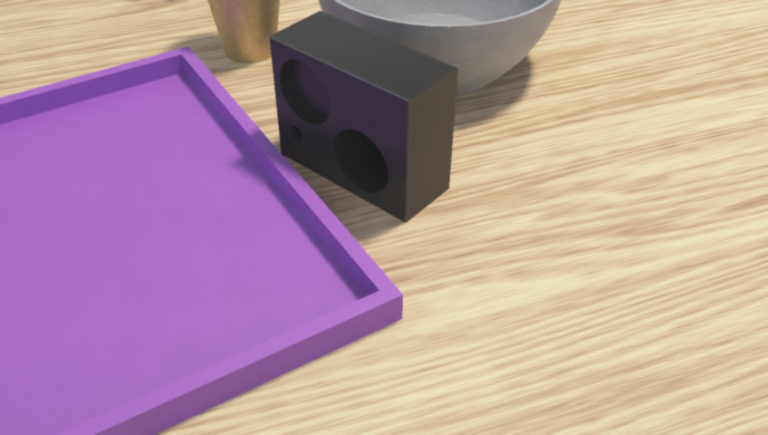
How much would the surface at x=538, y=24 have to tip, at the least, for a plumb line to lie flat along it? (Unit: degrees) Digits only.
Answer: 11
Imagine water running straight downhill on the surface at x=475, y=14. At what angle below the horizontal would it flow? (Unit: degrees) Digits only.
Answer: 49
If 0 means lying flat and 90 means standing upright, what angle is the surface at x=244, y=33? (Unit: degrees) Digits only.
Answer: 81
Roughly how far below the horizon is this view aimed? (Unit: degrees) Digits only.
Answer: 41
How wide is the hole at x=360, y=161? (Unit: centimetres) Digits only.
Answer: 3.8
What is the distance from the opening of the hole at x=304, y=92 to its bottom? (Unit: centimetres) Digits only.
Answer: 0.7
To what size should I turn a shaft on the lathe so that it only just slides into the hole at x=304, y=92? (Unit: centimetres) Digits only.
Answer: 3.8
